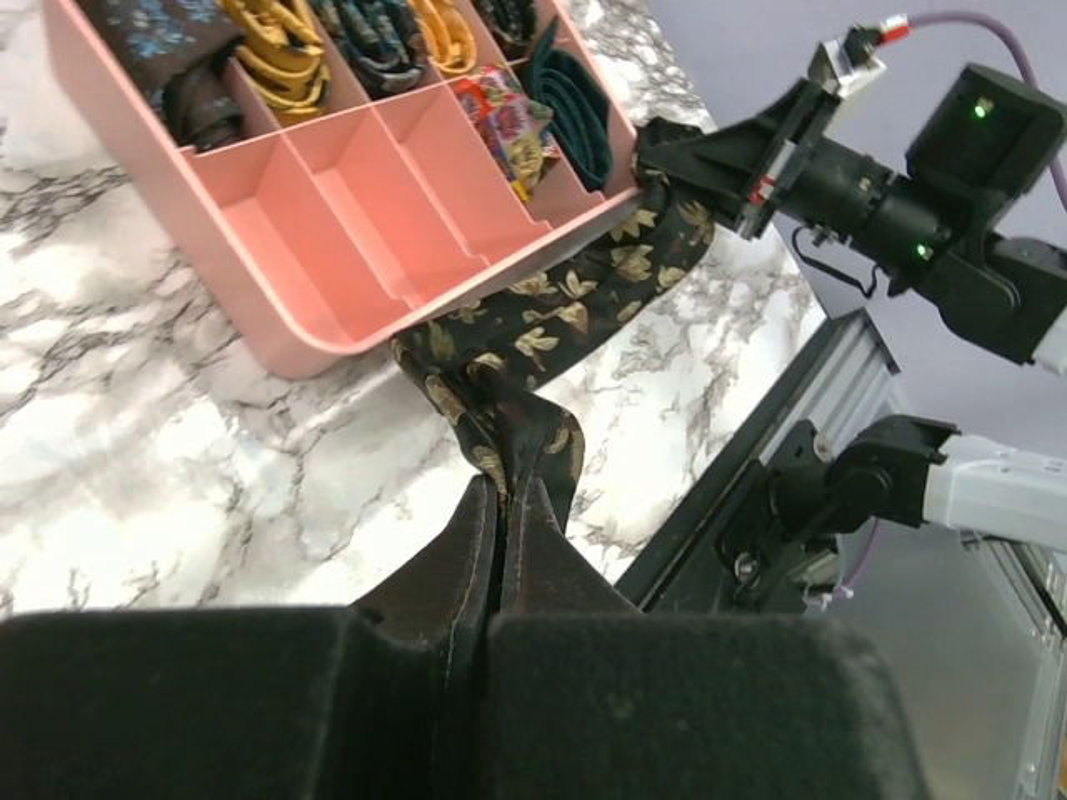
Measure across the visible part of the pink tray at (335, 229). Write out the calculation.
Physical size ≈ 17.6 cm
Edge pixels: (292, 376), (345, 66)
Size in the image = √((345 - 292)² + (376 - 66)²) = 314 px
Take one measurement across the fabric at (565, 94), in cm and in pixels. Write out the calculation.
Physical size ≈ 9.6 cm
Edge pixels: (536, 46), (611, 168)
Size in the image = √((611 - 536)² + (168 - 46)²) = 143 px
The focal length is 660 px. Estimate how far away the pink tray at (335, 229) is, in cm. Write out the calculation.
Distance = focal length · physical size / size in the image = 660 · 17.6 / 314 = 37.0 cm
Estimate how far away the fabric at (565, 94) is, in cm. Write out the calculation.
Distance = focal length · physical size / size in the image = 660 · 9.6 / 143 = 44.3 cm
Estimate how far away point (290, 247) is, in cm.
38.0
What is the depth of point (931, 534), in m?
0.751
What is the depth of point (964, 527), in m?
0.460
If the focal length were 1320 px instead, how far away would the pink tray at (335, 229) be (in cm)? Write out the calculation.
Distance = focal length · physical size / size in the image = 1320 · 17.6 / 314 = 74.0 cm
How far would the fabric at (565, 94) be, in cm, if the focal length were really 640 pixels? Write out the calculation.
Distance = focal length · physical size / size in the image = 640 · 9.6 / 143 = 43.0 cm
